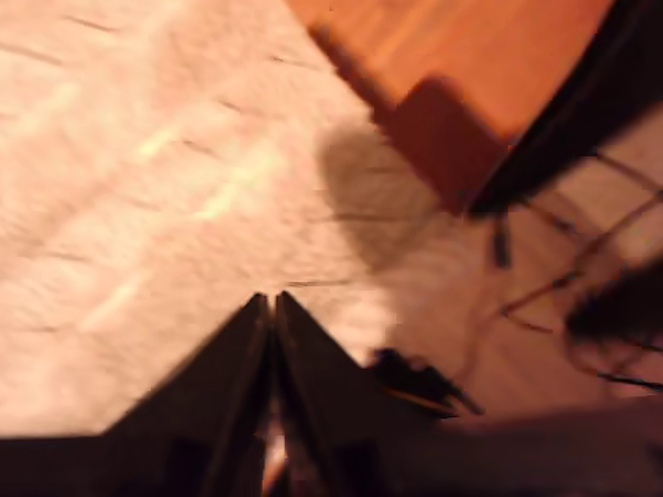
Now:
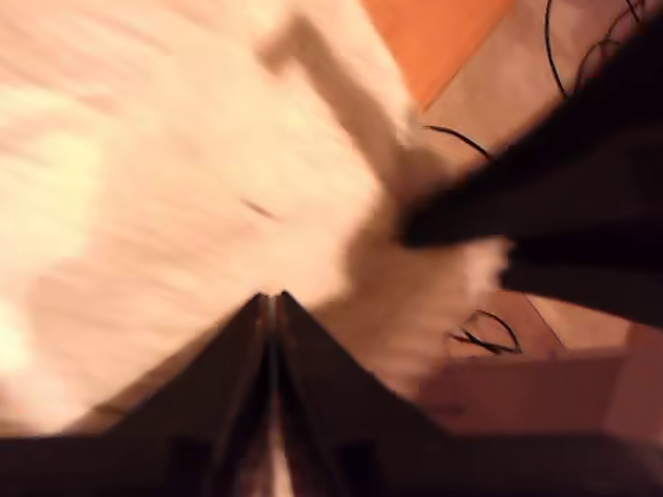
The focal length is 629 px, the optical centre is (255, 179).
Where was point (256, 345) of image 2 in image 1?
on the gripper
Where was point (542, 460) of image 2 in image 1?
on the gripper
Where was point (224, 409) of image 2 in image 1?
on the gripper
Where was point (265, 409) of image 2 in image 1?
on the gripper
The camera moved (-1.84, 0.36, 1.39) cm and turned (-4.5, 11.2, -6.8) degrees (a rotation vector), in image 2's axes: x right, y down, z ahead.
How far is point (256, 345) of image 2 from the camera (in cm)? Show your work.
Match in image 1: it moves with the camera, so can't triangulate
Depth by eye ~ 10.7 cm
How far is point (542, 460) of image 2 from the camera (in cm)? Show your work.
Match in image 1: it moves with the camera, so can't triangulate
Depth by eye ~ 5.5 cm
